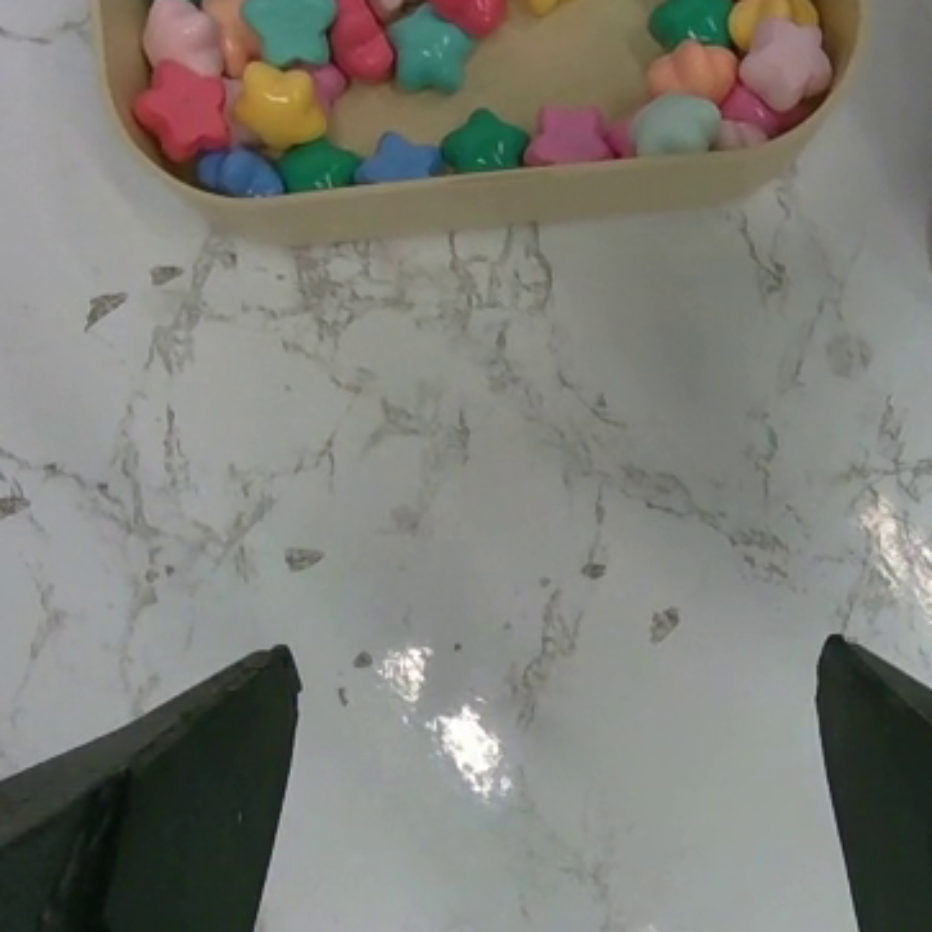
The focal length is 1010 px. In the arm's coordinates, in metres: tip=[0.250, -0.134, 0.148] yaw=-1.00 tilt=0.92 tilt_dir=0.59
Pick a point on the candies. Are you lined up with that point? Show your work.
Candies: at (473, 29)
Spot straight below the gripper: (570, 629)
Error right in the image ≈ -0.024 m
Error up in the image ≈ 0.162 m
Image right, in the arm's axes = (cos(yaw), sin(yaw)) = (cos(-1.00), sin(-1.00)) = (0.540, -0.841)
Image up, in the arm's axes = (-sin(yaw), cos(yaw)) = (0.841, 0.540)
Move = error right * image right + error up * image up = -0.024 * (0.540, -0.841) + 0.162 * (0.841, 0.540) = (0.123, 0.108) m
New position = tip + move = (0.250, -0.134) + (0.123, 0.108) = (0.373, -0.026) m
Length of the move = sqrt(0.123^2 + 0.108^2) = 0.164 m
Lined up (within 0.02 m)? 0.164 >= 0.02, so no
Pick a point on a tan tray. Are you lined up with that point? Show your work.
Tan tray: at (499, 204)
Spot straight below the gripper: (570, 629)
Error right in the image ≈ -0.017 m
Error up in the image ≈ 0.112 m
Image right, in the arm's axes = (cos(yaw), sin(yaw)) = (cos(-1.00), sin(-1.00)) = (0.540, -0.841)
Image up, in the arm's axes = (-sin(yaw), cos(yaw)) = (0.841, 0.540)
Move = error right * image right + error up * image up = -0.017 * (0.540, -0.841) + 0.112 * (0.841, 0.540) = (0.085, 0.075) m
New position = tip + move = (0.250, -0.134) + (0.085, 0.075) = (0.335, -0.059) m
Length of the move = sqrt(0.085^2 + 0.075^2) = 0.113 m
Lined up (within 0.02 m)? 0.113 >= 0.02, so no
